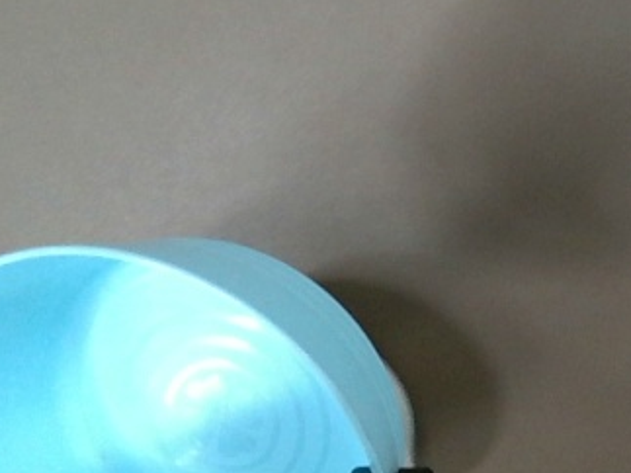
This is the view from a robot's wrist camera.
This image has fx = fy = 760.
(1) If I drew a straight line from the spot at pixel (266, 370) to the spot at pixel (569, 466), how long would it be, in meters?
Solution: about 0.204 m
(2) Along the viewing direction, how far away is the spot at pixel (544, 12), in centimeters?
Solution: about 26.4 cm
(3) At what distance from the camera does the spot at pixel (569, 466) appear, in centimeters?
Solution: about 33.7 cm
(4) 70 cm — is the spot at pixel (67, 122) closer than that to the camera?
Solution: yes
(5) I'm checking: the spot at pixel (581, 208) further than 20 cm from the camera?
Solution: yes
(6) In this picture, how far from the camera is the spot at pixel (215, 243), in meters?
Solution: about 0.187 m
